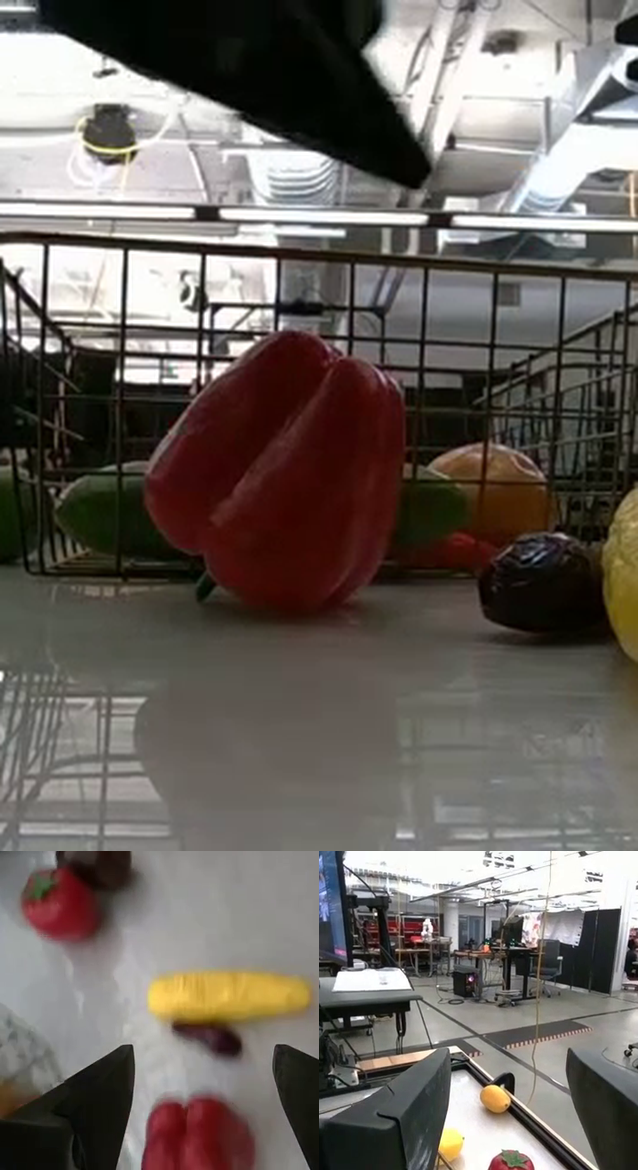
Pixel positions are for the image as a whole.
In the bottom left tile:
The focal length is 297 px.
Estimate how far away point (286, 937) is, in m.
0.250
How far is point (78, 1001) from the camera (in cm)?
27.6
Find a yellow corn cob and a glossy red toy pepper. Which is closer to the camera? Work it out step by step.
Yellow corn cob: pixel (228, 995), depth: about 20.8 cm
Glossy red toy pepper: pixel (196, 1135), depth: about 14.2 cm
Comparison: 14.2 < 20.8
Closer to the camera: glossy red toy pepper
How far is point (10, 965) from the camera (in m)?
0.313
